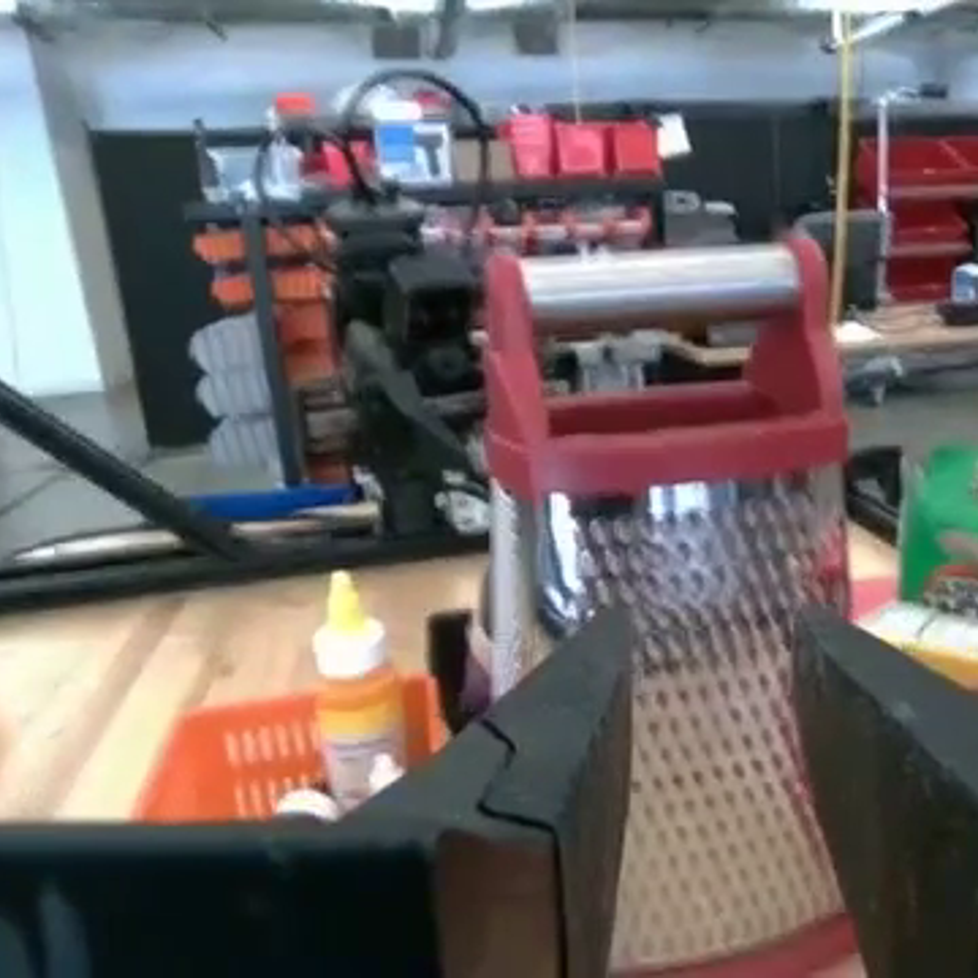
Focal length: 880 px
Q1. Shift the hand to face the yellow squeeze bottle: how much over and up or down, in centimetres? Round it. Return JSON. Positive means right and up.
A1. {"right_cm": -12, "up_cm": -14}

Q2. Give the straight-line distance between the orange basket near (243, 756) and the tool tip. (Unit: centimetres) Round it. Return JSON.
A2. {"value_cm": 35}

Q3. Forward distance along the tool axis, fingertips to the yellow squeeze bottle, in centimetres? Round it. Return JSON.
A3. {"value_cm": 21}

